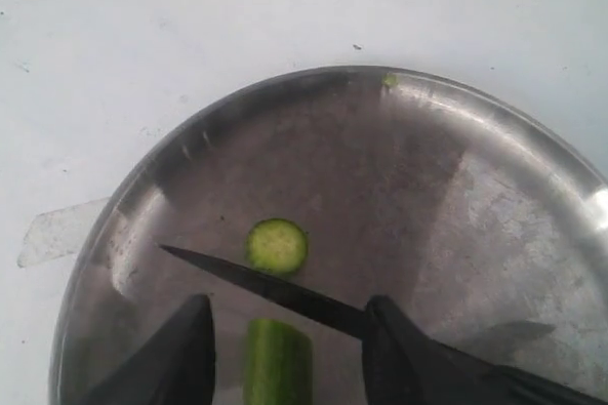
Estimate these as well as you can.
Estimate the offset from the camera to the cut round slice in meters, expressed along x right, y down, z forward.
(-0.002, 0.018, 0.199)
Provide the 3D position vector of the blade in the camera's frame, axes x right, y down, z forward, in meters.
(-0.008, 0.036, 0.206)
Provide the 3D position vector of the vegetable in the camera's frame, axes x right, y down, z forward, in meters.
(-0.002, 0.063, 0.170)
